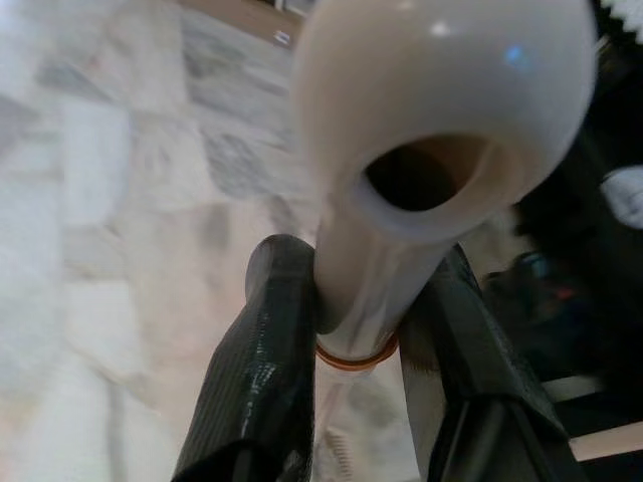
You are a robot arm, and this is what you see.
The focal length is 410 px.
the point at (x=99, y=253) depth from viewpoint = 78 cm
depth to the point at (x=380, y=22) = 7 cm
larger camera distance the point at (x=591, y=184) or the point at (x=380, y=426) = the point at (x=591, y=184)
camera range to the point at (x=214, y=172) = 99 cm
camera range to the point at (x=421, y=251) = 6 cm
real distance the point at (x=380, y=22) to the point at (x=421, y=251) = 4 cm
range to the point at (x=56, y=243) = 76 cm
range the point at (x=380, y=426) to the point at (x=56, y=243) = 73 cm
